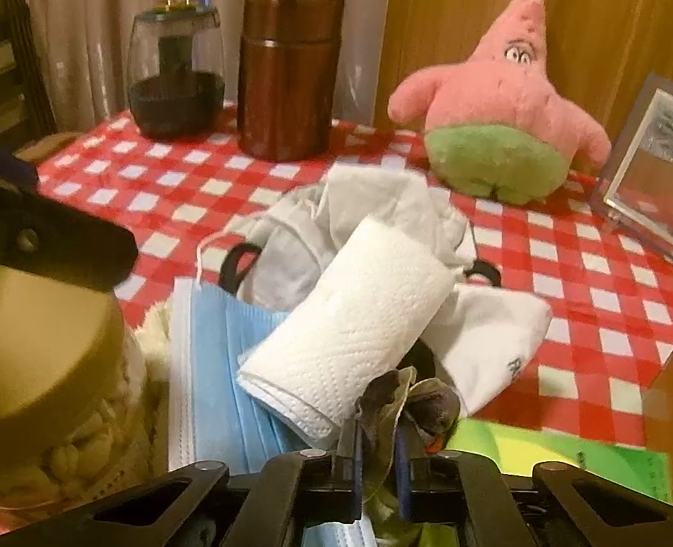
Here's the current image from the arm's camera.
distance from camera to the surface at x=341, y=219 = 26 centimetres
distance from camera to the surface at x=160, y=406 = 17 centimetres
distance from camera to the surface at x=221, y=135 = 58 centimetres
